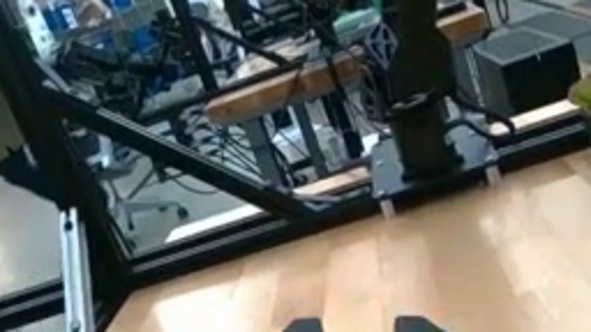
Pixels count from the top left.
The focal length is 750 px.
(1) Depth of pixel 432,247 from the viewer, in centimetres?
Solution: 65.5
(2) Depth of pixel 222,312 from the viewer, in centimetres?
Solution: 69.5
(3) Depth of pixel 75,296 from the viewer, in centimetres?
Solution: 80.8
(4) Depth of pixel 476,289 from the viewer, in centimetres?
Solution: 55.2
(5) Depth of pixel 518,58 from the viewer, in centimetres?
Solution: 256.0
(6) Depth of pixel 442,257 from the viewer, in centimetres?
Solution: 63.0
